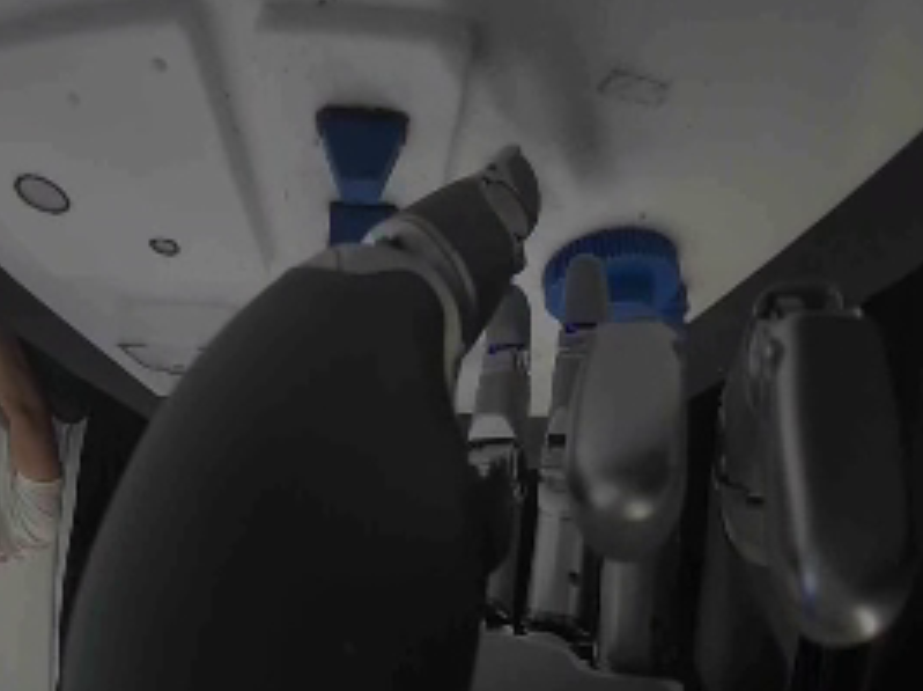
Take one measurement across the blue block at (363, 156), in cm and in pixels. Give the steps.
True span ≈ 1.7 cm
Edge pixels: (327, 156), (397, 156)
Span in the image = 397 - 327 = 70 px
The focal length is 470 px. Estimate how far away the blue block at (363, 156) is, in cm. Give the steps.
Distance from the camera = focal length * true span / span in the image = 470 * 1.7 / 70 = 11.4 cm
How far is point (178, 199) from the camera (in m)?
0.14
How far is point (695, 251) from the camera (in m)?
0.17
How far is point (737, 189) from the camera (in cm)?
14.1
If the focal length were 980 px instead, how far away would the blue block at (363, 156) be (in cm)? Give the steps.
Distance from the camera = focal length * true span / span in the image = 980 * 1.7 / 70 = 23.8 cm
